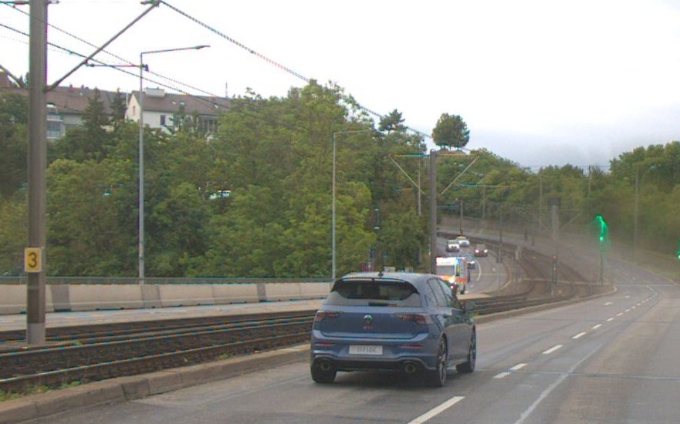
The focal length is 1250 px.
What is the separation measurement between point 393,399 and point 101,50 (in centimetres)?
991

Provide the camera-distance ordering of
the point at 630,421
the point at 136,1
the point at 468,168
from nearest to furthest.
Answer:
the point at 630,421
the point at 136,1
the point at 468,168

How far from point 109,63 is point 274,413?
1031 cm

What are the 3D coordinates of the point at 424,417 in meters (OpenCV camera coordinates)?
(0.86, 2.01, 12.73)

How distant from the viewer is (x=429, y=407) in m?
13.6

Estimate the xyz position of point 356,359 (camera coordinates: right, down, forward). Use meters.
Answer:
(0.20, 1.72, 15.22)

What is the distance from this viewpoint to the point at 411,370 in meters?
15.4

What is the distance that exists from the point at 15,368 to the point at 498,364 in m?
7.31

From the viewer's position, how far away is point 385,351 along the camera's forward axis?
15.2 m

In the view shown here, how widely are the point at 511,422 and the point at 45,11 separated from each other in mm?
12814

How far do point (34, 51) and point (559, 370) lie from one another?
10312 mm

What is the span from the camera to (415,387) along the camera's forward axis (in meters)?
15.8

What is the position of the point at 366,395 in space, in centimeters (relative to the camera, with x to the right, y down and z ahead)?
(31, 207, 1474)

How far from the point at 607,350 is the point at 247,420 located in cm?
1325

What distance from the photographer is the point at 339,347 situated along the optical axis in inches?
603

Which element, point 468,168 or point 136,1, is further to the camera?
point 468,168

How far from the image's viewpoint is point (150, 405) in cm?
1353

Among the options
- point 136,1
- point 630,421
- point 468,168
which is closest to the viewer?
point 630,421

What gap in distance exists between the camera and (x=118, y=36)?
71.4ft

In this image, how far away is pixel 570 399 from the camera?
14.6 meters

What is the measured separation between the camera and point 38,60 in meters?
22.2

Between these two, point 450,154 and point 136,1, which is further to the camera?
point 450,154
